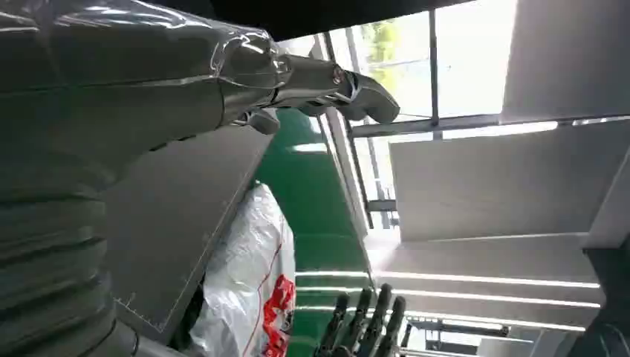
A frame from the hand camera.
Can you tell how far the spot at pixel (413, 298) is from the camera?
[A] 157cm [B] 301cm
=> [B]
